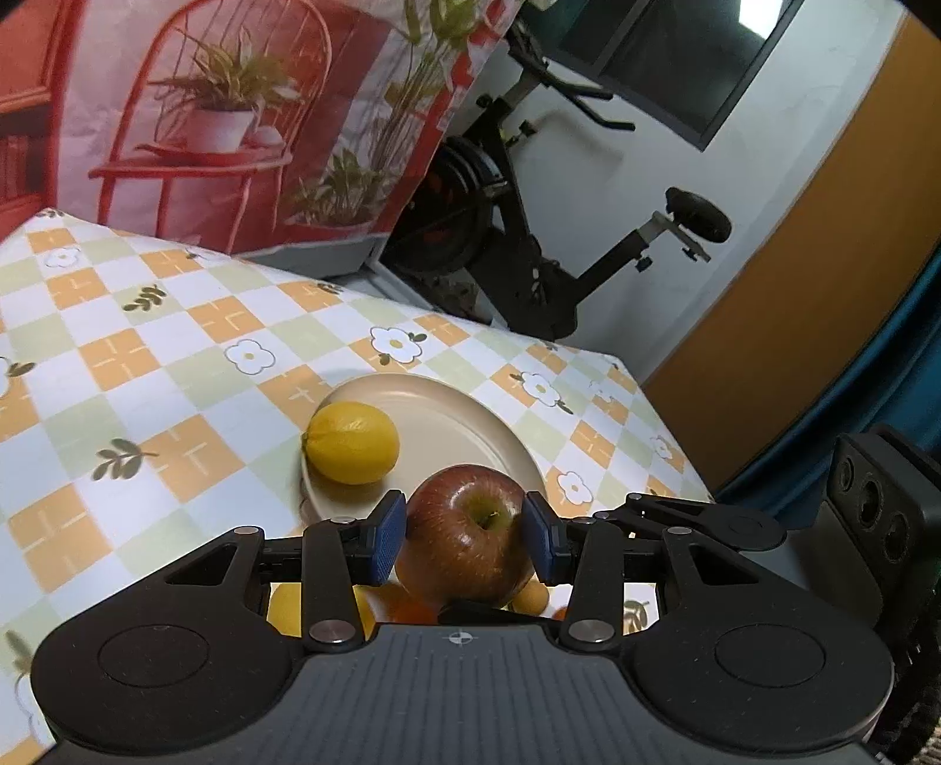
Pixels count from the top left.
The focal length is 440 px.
[request] Order the apple and the lemon at (351, 442) by distance to the camera: which is closest?
[reply] The apple
[request] How much jaw opening does the lemon at (351, 442) require? I need it in inches.
[reply] Approximately 2.4 inches
[request] What is the distance between the camera and the beige plate? I need it in inches.
[reply] Approximately 14.9 inches
